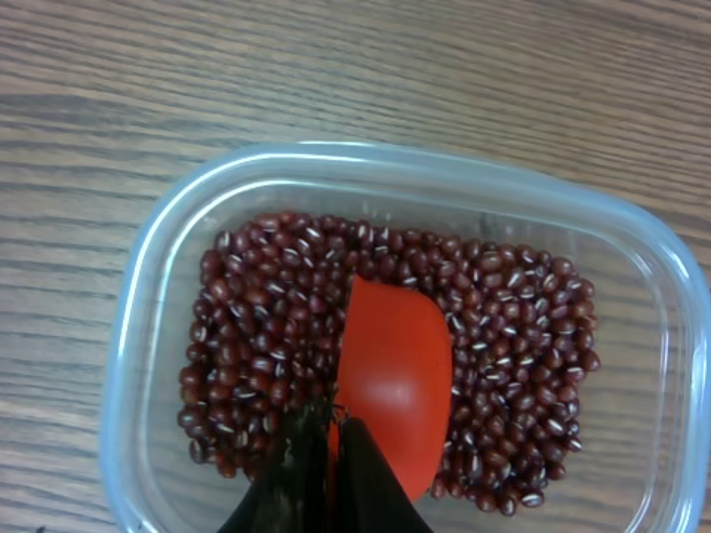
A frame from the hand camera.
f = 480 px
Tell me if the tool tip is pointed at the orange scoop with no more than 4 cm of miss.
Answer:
yes
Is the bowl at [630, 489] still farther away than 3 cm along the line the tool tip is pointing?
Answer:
yes
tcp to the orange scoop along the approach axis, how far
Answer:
I'd say 2.8 cm.
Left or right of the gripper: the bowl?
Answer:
From what I can see, right.
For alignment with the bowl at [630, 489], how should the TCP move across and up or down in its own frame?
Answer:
It's 12.5 cm right and 10.1 cm down.
